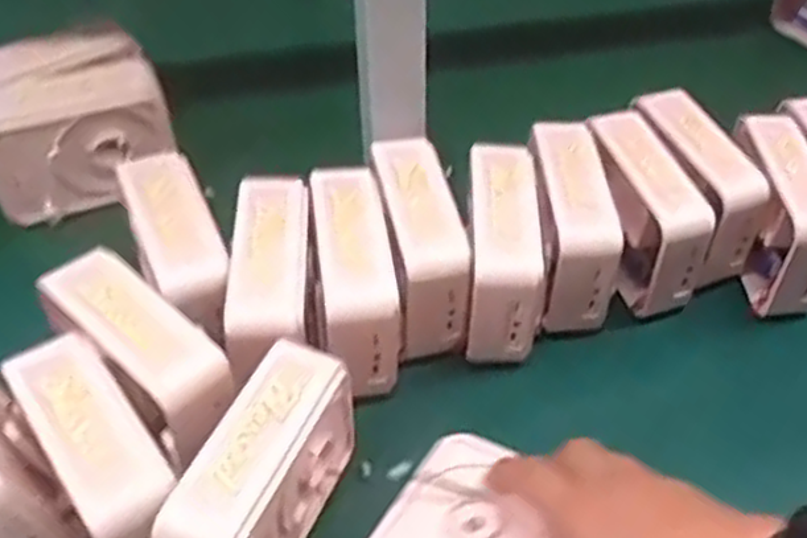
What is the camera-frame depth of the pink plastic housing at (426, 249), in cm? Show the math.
Edges: (409, 139), (444, 352)
Real span parallel to the image plane ≈ 14.5 cm
Span in pixels = √((444 − 409)² + (352 − 139)²) = 216 px
Focal length ≈ 920 px
Depth = focal length × real span / span in pixels = 920 × 14.5 / 216 = 61.8 cm
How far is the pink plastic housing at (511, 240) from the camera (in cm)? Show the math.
Edges: (511, 146), (504, 363)
Real span parallel to the image plane ≈ 14.7 cm
Span in pixels = √((511 − 504)² + (363 − 146)²) = 217 px
Depth = focal length × real span / span in pixels = 920 × 14.7 / 217 = 62.3 cm
